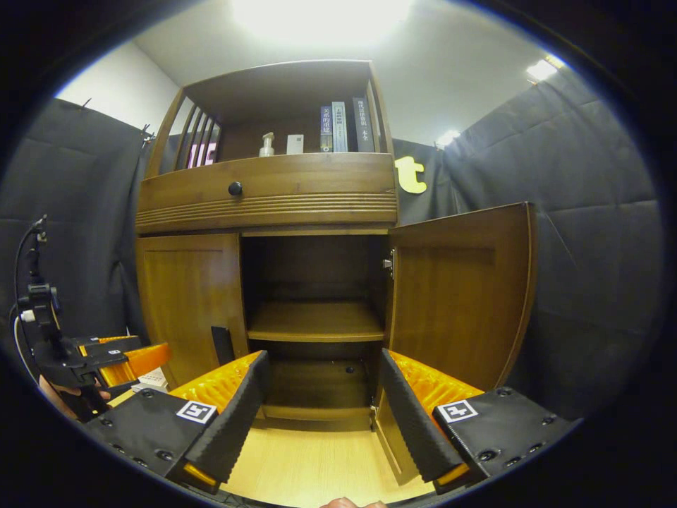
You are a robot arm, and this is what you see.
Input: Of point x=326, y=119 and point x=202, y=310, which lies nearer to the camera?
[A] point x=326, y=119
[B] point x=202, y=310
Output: [B]
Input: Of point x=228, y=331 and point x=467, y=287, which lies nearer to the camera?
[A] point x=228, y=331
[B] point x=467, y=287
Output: [B]
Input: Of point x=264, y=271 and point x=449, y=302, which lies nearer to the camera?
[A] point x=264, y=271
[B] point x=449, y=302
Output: [B]
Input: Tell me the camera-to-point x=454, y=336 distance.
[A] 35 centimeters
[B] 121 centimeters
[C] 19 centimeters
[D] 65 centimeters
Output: [C]
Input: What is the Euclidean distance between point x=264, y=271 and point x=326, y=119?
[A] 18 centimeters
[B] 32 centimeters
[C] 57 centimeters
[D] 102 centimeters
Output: [C]
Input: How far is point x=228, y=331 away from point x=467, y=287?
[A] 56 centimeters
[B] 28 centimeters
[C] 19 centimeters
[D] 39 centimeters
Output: [D]
